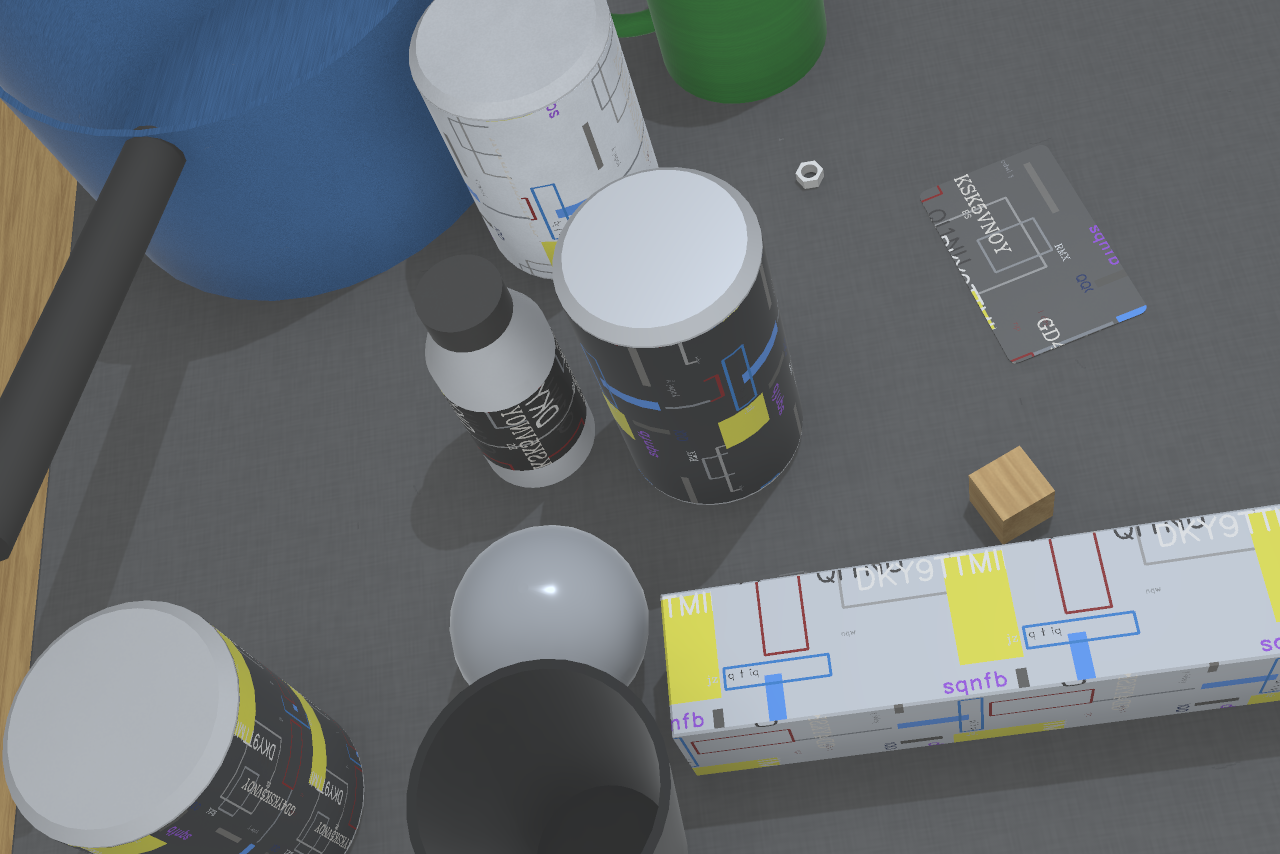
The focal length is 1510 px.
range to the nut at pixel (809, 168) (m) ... 0.612
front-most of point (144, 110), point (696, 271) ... point (696, 271)
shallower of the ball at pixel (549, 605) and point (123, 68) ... ball at pixel (549, 605)
